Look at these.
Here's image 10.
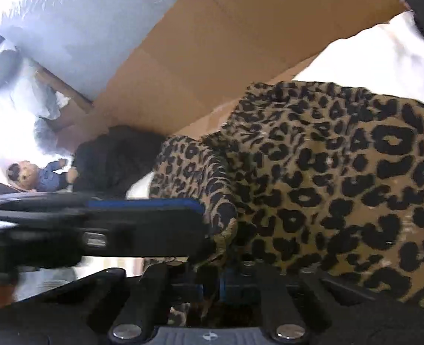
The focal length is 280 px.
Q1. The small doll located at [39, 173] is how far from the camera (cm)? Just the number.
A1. 89.2

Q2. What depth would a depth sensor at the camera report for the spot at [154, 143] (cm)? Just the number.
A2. 74.4

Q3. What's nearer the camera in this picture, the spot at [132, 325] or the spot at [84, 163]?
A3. spot at [132, 325]

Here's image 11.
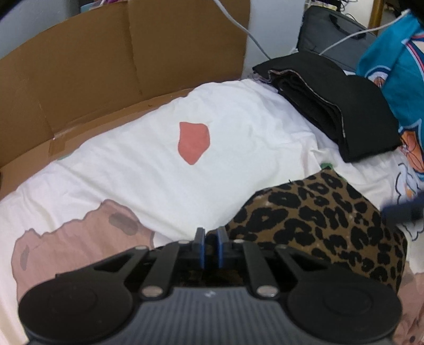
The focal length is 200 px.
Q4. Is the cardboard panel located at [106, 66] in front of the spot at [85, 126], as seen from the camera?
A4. yep

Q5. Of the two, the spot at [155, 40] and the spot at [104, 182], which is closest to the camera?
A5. spot at [104, 182]

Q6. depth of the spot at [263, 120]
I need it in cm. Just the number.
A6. 28.4

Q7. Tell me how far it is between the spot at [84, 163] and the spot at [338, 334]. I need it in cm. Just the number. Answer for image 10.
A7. 86.8

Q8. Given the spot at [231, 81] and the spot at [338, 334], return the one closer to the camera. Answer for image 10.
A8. spot at [338, 334]

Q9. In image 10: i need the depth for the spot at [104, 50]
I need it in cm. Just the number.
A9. 60.5

